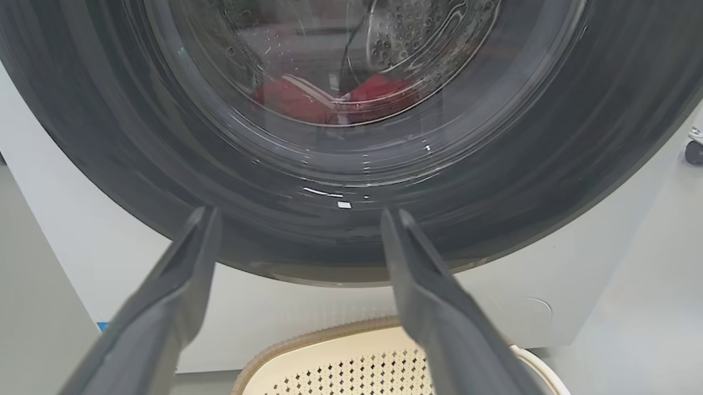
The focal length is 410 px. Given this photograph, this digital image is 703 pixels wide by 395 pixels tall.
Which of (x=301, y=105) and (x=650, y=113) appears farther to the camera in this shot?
(x=301, y=105)

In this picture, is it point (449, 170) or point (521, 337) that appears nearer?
point (449, 170)

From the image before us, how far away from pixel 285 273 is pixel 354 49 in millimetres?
196

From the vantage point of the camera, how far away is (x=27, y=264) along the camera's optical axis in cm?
61.7

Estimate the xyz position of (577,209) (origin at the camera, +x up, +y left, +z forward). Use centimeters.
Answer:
(-0.8, -16.4, 32.0)

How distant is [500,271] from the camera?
428 millimetres

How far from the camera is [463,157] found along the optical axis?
1.049 feet

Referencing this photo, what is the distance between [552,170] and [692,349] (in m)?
0.445

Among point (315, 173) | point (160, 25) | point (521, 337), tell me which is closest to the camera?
point (160, 25)

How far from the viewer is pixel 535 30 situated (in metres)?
0.293

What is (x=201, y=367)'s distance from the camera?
476 mm

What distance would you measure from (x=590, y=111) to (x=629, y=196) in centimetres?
14.1

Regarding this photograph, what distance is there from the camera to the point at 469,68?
337 millimetres

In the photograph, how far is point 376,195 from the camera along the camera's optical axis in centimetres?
33.0

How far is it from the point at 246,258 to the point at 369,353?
0.587 feet

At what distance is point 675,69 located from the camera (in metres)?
0.266

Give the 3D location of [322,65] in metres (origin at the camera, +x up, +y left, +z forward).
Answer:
(0.115, 0.025, 0.348)

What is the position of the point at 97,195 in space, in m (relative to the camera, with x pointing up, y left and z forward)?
(0.001, 0.204, 0.312)

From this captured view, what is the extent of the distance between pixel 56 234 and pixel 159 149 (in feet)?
0.484

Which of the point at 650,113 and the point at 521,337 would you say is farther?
the point at 521,337

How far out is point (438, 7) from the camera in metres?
0.316

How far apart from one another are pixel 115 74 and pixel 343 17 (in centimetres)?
17.8

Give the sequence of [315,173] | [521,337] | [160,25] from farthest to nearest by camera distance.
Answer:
[521,337]
[315,173]
[160,25]
